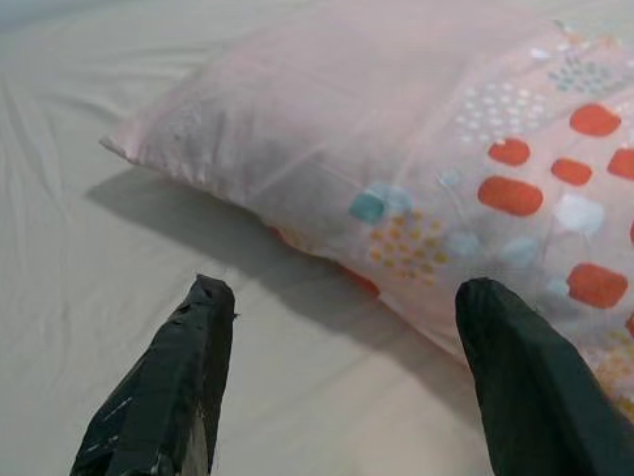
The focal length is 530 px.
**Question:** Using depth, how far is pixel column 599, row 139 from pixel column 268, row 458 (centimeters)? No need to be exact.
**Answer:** 32

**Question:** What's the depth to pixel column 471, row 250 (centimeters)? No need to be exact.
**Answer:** 36

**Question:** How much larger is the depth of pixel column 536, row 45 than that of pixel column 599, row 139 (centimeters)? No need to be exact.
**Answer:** 8

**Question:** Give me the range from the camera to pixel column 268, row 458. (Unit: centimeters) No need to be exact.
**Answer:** 40

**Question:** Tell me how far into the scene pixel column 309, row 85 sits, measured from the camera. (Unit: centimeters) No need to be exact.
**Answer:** 44

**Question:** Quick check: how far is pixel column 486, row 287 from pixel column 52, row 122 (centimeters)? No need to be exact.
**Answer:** 72

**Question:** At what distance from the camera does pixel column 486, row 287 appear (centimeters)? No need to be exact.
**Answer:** 10

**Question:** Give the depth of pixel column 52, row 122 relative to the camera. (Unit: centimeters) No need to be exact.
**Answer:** 69

